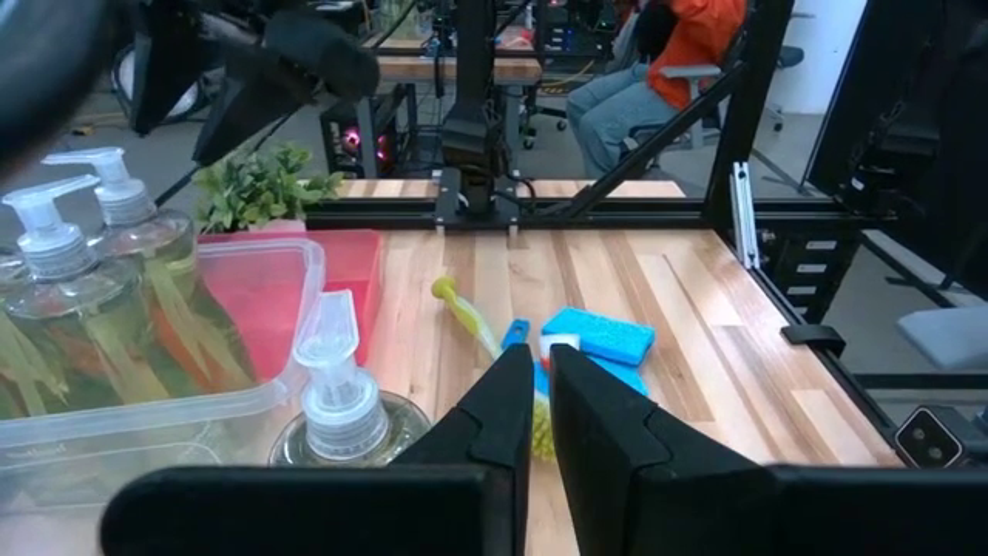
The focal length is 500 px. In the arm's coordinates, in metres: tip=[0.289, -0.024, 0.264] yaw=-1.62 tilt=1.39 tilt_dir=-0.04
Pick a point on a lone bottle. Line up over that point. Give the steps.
Lone bottle: at (341, 403)
Where the gripper would land: below the image
Offset right in the image ≈ -0.063 m
Offset up in the image ≈ 0.034 m
Image right, in the arm's axes = (cos(yaw), sin(yaw)) = (cos(-1.62), sin(-1.62)) = (-0.049, -0.999)
Image up, in the arm's axes = (-sin(yaw), cos(yaw)) = (0.999, -0.049)
Move = offset right * image right + offset up * image up = -0.063 * (-0.049, -0.999) + 0.034 * (0.999, -0.049) = (0.037, 0.061) m
Goal = tip + move = (0.289, -0.024) + (0.037, 0.061) = (0.326, 0.037) m
Length of the move = sqrt(0.037^2 + 0.061^2) = 0.071 m
Lined up already (within 0.02 m)? 0.071 >= 0.02, so no
